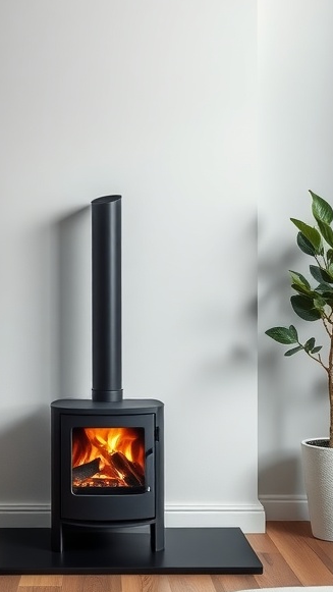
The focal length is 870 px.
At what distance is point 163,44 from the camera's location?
12.1 feet

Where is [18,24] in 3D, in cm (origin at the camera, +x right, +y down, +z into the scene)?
(-63, -115, 364)

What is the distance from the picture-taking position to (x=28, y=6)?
3.64 meters

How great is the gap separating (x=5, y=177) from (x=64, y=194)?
0.26 meters

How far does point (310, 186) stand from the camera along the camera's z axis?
158 inches

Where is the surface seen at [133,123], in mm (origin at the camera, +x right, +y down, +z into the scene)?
(-139, -733, 3687)

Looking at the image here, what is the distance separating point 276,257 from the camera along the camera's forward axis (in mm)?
3990

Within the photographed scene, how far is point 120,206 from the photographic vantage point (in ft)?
11.6

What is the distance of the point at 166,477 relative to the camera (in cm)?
371

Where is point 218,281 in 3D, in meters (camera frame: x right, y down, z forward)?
(0.22, -0.06, 3.73)

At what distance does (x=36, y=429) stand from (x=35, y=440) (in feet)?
0.16

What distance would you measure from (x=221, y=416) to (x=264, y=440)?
0.38 m

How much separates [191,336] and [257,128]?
3.30ft

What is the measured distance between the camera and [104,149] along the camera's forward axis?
3.68 meters

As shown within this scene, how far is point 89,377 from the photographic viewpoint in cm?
370

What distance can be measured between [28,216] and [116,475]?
1.14m

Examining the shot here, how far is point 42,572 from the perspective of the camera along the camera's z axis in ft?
10.4

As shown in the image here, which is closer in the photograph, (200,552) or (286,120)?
(200,552)

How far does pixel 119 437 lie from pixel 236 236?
3.26 ft
